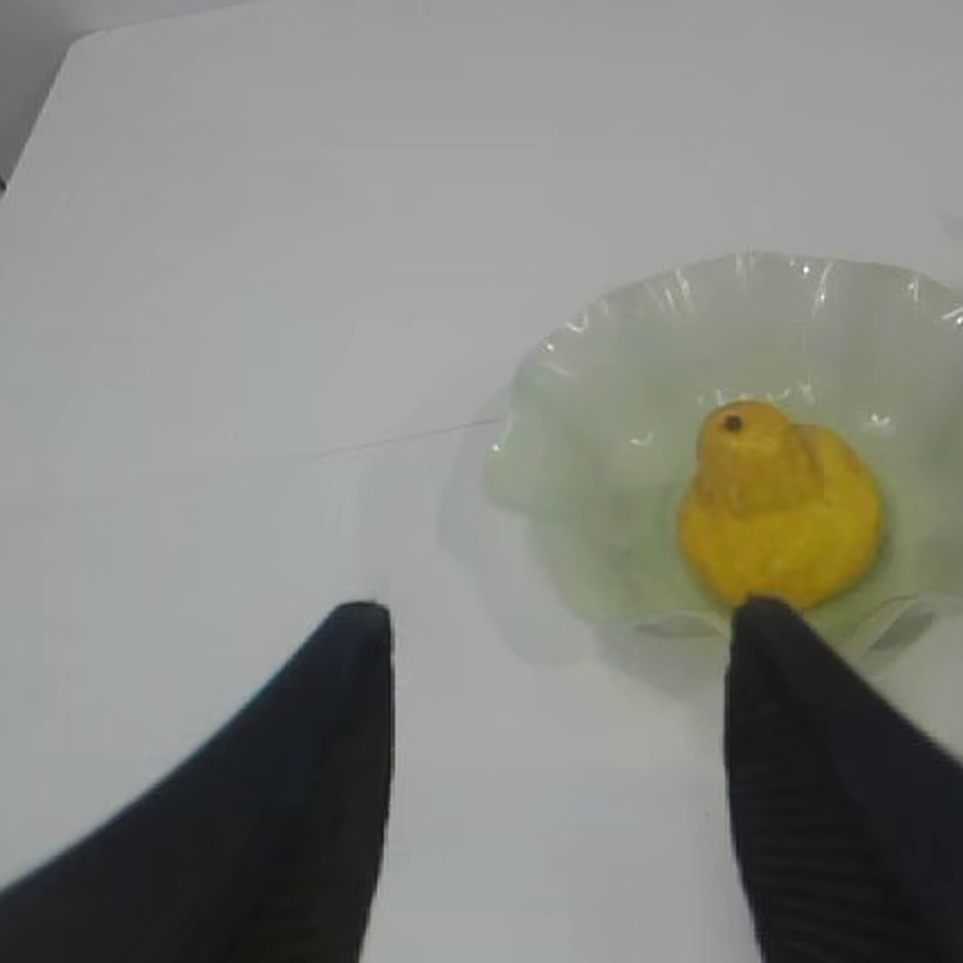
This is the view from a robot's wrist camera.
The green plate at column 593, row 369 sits 36.3 cm from the gripper's fingertips.
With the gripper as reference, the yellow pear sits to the right.
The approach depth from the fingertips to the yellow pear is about 23.8 cm.
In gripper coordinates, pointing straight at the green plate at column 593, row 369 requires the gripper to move down.
